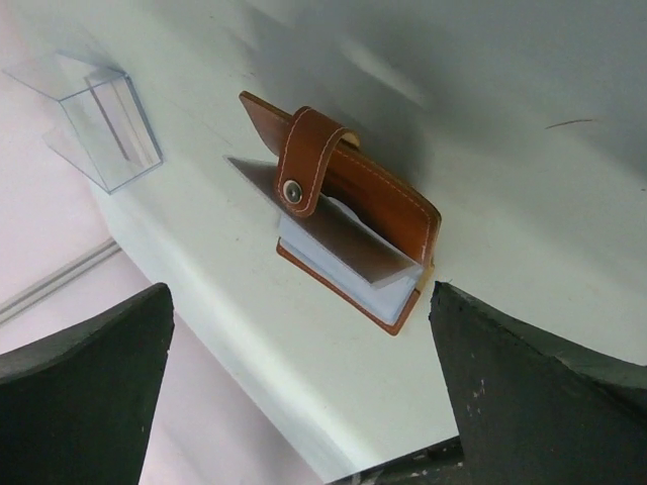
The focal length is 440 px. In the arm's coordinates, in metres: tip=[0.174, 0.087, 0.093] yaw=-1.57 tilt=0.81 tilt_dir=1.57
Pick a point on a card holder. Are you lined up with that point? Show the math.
Card holder: at (326, 167)
Spot straight below the gripper: (393, 221)
Gap right in the image ~ -0.024 m
Gap up in the image ~ 0.022 m
Image right, in the arm's axes = (cos(yaw), sin(yaw)) = (cos(-1.57), sin(-1.57)) = (0.001, -1.000)
Image up, in the arm's axes = (-sin(yaw), cos(yaw)) = (1.000, 0.001)
Move = gap right * image right + gap up * image up = -0.024 * (0.001, -1.000) + 0.022 * (1.000, 0.001) = (0.022, 0.024) m
Target = tip + move = (0.174, 0.087) + (0.022, 0.024) = (0.196, 0.111) m
Distance to move = sqrt(0.022**2 + 0.024**2) = 0.033 m
Lined up (within 0.02 m)? 0.033 >= 0.02, so no
